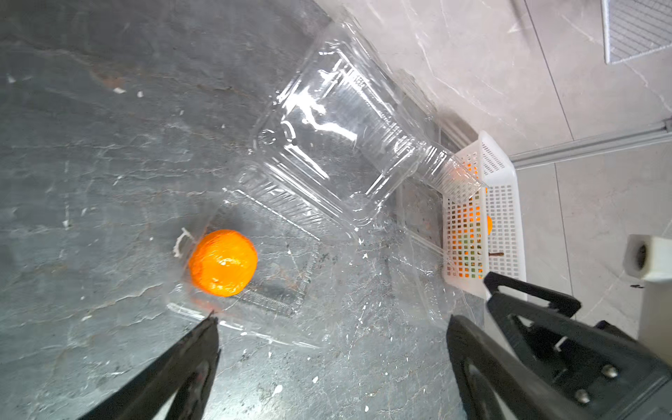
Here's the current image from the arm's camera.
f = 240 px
Determine how far the end effector tips are from the orange @ [222, 261]. A rough figure will do. Reply in plain English.
Right now, the orange @ [222, 261] is 15 centimetres from the gripper tips.
